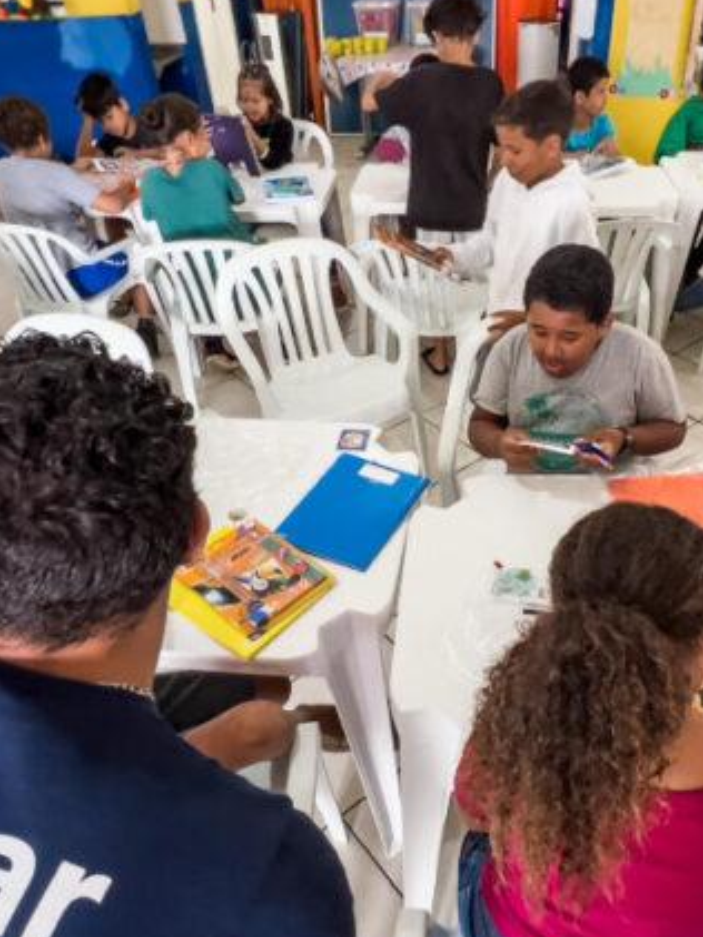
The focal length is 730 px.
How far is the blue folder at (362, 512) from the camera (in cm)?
155.0
